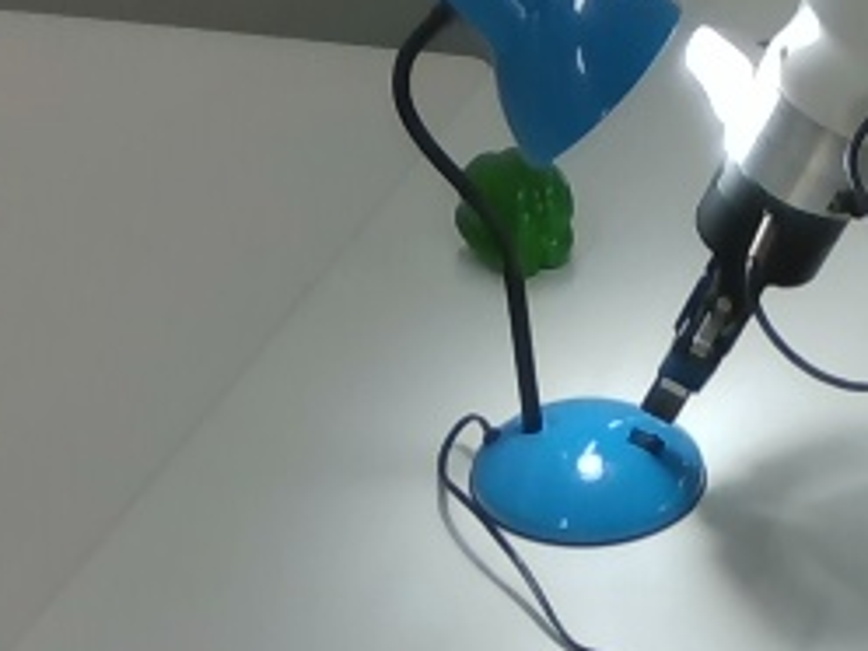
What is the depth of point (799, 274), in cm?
111.9
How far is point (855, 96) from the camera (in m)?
1.034
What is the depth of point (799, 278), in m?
1.121
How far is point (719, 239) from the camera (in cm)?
111.2
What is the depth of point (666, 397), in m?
1.204
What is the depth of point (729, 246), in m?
1.109
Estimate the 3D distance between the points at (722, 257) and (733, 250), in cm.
0.8
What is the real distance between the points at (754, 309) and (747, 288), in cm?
3.0
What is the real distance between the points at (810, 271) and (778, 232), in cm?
3.7
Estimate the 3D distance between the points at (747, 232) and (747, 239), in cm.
0.4
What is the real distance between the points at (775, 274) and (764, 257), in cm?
1.3
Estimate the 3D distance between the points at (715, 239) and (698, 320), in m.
0.051
